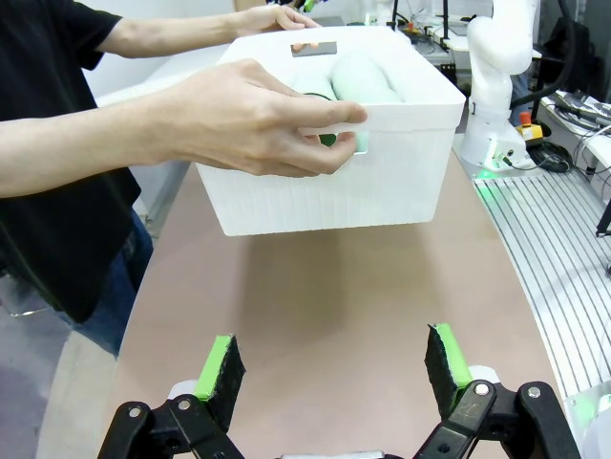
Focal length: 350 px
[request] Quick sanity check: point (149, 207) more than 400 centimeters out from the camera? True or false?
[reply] false
